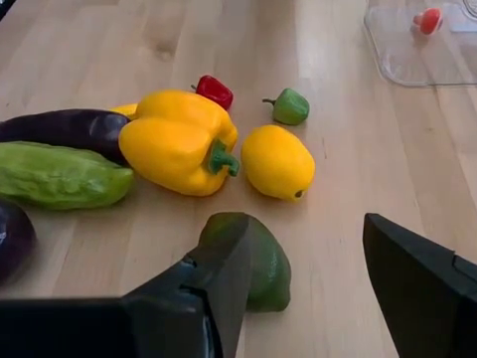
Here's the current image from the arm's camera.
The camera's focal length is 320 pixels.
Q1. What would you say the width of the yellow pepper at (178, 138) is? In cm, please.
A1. about 8.4 cm

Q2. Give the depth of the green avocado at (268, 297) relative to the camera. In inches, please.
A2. about 7.8 in

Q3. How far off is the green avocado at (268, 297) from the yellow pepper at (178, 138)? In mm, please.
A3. about 122 mm

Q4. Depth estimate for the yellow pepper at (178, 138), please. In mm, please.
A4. about 223 mm

